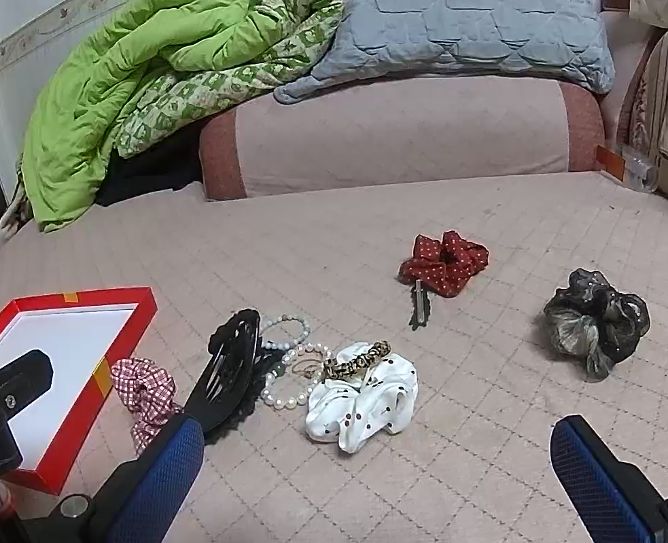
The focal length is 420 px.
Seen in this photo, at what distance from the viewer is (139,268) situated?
0.573 meters

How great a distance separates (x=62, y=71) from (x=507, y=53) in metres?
1.011

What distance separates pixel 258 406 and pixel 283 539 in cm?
12.3

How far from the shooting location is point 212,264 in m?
0.548

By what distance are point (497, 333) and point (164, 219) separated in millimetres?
608

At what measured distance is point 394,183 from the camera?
0.757 m

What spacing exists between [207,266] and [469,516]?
1.458 feet

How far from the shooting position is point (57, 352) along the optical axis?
406mm

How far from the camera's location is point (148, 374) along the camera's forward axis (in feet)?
0.855

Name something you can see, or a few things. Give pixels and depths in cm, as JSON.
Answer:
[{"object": "red scrunchie", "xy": [446, 262], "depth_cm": 43.8}]

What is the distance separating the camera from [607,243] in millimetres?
460

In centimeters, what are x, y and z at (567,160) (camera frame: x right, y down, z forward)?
(44.5, -22.3, 69.7)

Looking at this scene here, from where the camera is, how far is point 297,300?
45.1cm

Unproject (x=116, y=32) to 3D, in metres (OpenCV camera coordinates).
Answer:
(-0.518, -0.556, 0.758)

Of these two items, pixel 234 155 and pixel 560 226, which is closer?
pixel 560 226

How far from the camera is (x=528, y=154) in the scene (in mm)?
704

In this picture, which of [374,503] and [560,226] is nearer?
[374,503]
